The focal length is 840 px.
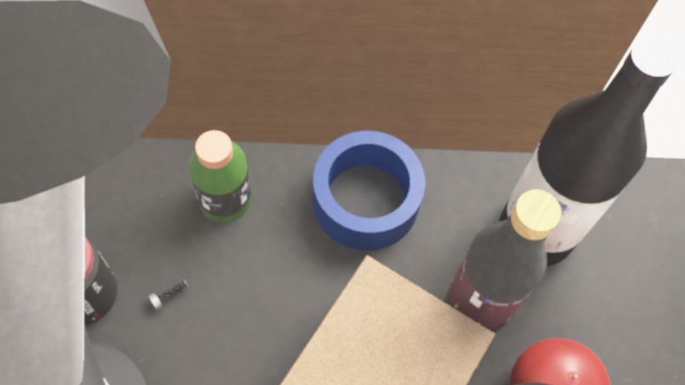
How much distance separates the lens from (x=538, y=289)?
784 mm

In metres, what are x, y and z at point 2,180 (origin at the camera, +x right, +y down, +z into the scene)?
(-0.103, -0.004, 0.253)

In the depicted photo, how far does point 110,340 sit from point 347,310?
22.4 cm

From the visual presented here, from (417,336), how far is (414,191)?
150 mm

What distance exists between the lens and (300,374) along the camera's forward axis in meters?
0.658

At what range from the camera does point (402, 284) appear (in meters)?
0.691

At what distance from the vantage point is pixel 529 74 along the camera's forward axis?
1.323 meters

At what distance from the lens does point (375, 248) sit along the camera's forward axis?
78.9 centimetres

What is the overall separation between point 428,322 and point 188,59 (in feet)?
2.518

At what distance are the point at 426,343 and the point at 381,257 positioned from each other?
13.6 centimetres

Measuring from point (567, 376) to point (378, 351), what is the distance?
154mm

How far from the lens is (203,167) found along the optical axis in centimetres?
71.8

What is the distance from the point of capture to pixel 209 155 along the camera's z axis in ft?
2.314

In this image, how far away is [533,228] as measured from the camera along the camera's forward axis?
558 millimetres

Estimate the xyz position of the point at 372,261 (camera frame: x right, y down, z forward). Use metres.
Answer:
(0.025, 0.058, 0.699)

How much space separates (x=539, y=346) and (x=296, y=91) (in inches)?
31.00

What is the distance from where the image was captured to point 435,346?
2.202 feet

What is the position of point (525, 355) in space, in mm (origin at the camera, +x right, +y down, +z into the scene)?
(154, 137, 703)
